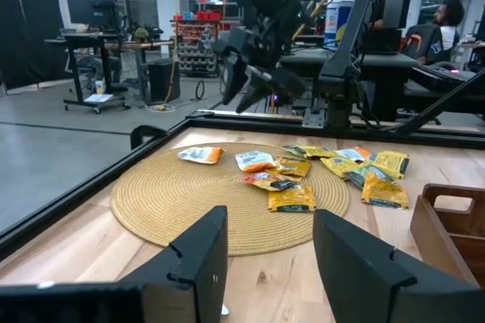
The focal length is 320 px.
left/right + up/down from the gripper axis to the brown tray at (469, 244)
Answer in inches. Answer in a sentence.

The alignment correction needed for the brown tray at (469, 244) in the end effector's frame is 8.4 in right and 4.9 in down.

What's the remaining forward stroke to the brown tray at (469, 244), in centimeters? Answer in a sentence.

The remaining forward travel before the fingers are even with the brown tray at (469, 244) is 17.1 cm.

